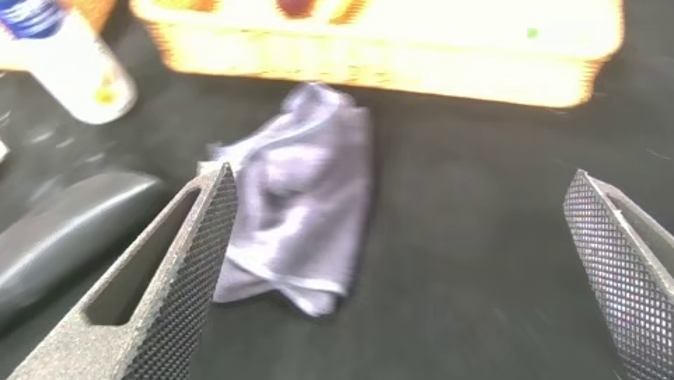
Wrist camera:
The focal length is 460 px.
Q1. how far away is the surface at 7,236 from the camera in this shot
A rough figure will do.
A1. I'd say 14 inches.

Q2. Estimate the distance between the camera and the surface at 666,190. A rough figure will do.
A2. Depth: 13 inches.

Q3. Is the cloth at 300,209 or the surface at 376,147 the nearer one?
A3. The cloth at 300,209, I think.

Q4. I want to know how far the surface at 472,355 is from the camera. A rough figure will do.
A4. Depth: 12 inches.

